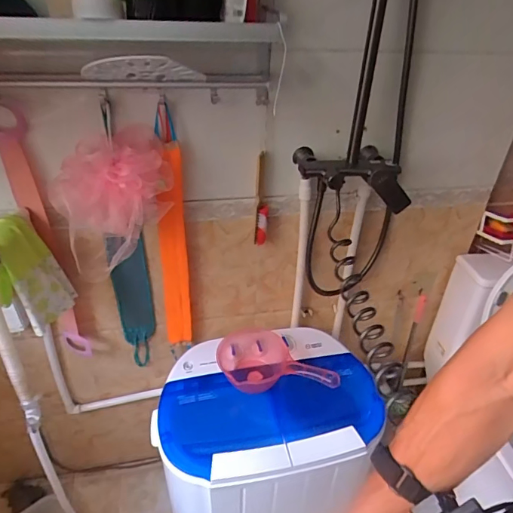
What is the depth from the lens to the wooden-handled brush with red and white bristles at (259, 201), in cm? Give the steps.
Edges: (263, 150), (260, 245)
Physical size across the view ≈ 20.1 cm
Apparent size = √((263 - 260)² + (245 - 150)²) = 95 px
Focal length ≈ 420 px
Depth = focal length · physical size / apparent size = 420 · 20.1 / 95 = 88.9 cm
